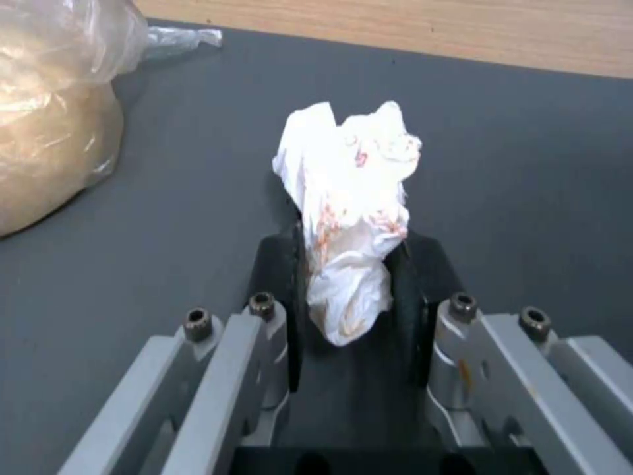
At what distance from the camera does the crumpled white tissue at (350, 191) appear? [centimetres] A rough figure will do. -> Close to 11 centimetres.
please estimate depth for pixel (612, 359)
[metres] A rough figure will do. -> 0.06 metres from the camera.
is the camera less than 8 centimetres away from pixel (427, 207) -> no
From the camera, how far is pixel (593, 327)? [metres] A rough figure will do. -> Somewhere near 0.12 metres.
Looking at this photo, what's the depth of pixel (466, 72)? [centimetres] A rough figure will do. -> 21 centimetres or so.
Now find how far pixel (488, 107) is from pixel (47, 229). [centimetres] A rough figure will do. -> The distance is about 23 centimetres.
